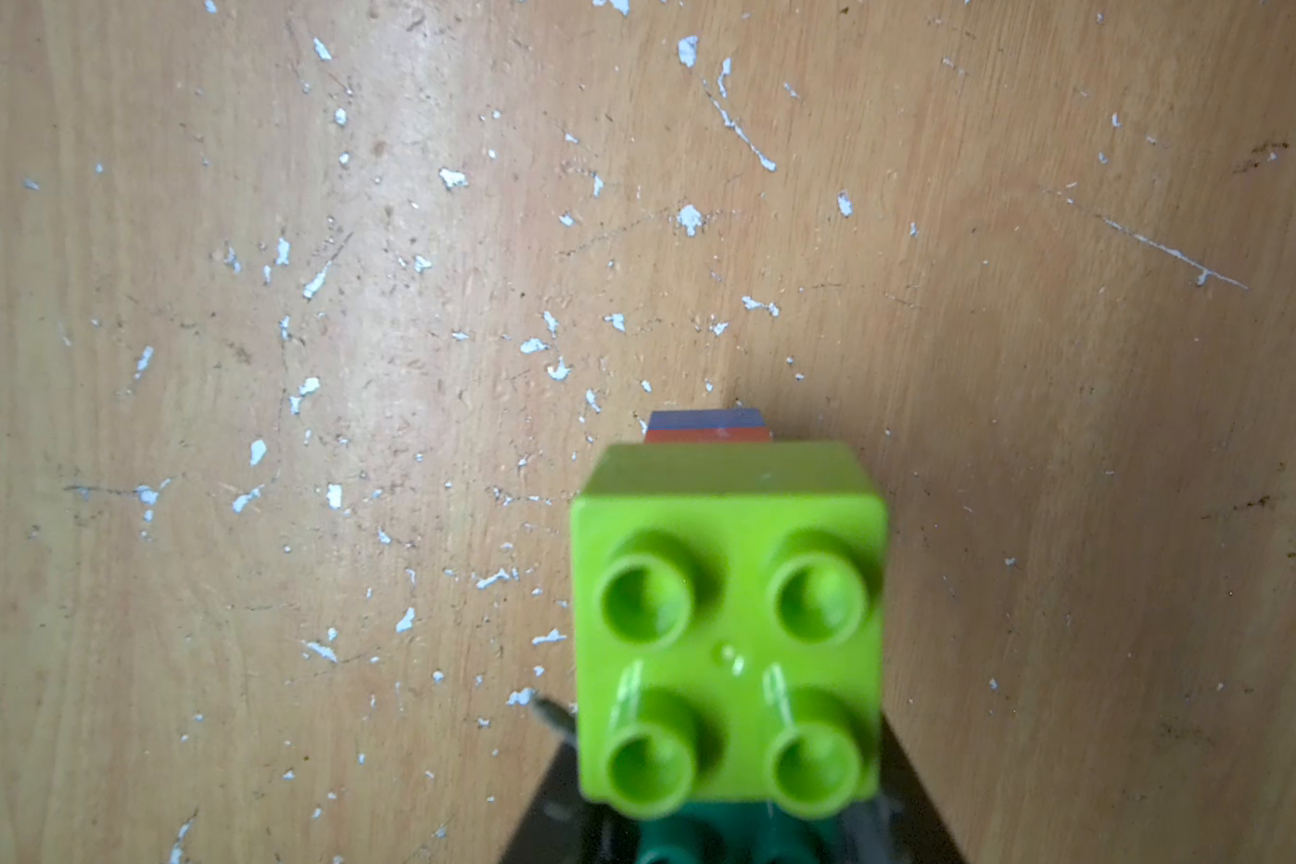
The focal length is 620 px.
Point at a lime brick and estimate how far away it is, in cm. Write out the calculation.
Location: (730, 542)
Edges: (574, 630), (882, 630)
Apparent size = 882 - 574 = 308 px
Real size ~ 3.0 cm
Distance from the camera = focal length * real size / apparent size = 620 * 3.0 / 308 = 6.0 cm
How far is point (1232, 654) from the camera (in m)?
0.237
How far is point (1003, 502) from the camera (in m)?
0.225
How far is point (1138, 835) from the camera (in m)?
0.247
